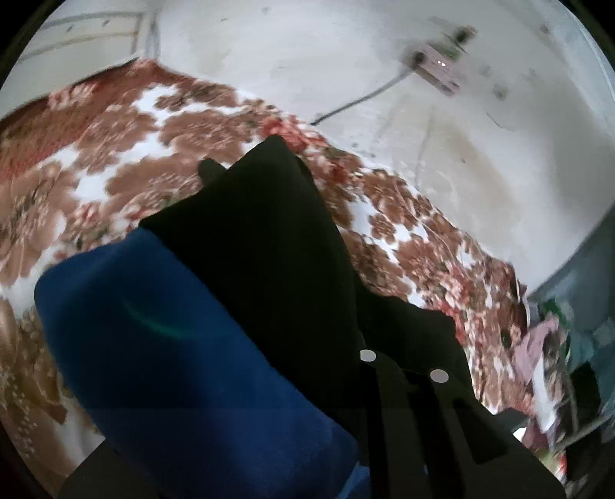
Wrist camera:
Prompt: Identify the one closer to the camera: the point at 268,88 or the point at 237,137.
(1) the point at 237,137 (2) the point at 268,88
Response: (1) the point at 237,137

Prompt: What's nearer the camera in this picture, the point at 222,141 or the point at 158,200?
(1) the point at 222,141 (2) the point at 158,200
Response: (2) the point at 158,200

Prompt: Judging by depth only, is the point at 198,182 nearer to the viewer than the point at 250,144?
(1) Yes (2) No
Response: (1) Yes

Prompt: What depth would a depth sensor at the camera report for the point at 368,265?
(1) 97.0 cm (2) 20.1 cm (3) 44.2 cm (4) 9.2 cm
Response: (3) 44.2 cm

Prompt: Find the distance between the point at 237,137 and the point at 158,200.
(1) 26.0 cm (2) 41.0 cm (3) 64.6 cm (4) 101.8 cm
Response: (1) 26.0 cm

